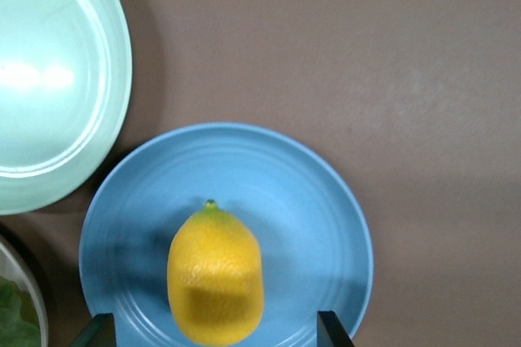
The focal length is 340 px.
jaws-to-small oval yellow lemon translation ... 0.2 cm left, 1.0 cm up, 2.8 cm forward
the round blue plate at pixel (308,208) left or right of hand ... right
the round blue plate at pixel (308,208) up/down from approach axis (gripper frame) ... 4.0 cm up
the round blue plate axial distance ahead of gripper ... 7.7 cm
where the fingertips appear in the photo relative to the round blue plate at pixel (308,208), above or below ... below
